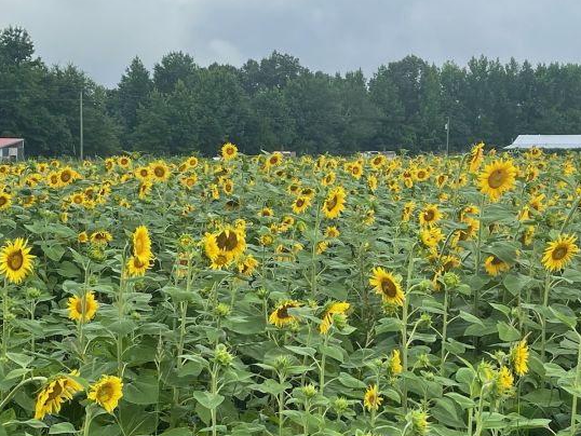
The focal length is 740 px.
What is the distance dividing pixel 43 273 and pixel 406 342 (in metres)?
2.33

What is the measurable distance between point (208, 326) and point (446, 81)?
3022 inches

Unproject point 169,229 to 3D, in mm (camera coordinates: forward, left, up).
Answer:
(4870, 802, -75)

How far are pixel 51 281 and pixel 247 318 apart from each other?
7.33ft

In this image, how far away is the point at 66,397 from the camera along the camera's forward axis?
2.05m

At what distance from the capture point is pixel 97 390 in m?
2.02

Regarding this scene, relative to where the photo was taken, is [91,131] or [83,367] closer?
[83,367]

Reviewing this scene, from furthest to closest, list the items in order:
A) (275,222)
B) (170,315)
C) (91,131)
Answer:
1. (91,131)
2. (275,222)
3. (170,315)

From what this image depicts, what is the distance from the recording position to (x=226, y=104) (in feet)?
182

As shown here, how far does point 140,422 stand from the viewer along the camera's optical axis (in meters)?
2.52

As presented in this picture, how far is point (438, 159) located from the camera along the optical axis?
9.61m

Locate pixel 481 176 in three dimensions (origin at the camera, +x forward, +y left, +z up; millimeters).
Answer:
(3385, -879, 192)

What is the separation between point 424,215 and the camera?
12.3 ft

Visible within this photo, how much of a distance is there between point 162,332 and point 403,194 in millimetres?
3590

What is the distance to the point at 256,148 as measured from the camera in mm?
57102

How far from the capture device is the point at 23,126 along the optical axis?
51.7m

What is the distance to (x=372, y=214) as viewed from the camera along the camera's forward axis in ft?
14.1

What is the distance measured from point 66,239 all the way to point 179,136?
47215 mm

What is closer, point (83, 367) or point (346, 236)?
point (83, 367)

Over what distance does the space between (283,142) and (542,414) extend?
55289 mm

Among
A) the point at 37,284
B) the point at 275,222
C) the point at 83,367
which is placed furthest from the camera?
the point at 275,222

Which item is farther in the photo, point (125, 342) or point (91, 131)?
point (91, 131)

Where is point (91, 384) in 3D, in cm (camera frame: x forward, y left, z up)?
(216, 58, -49)
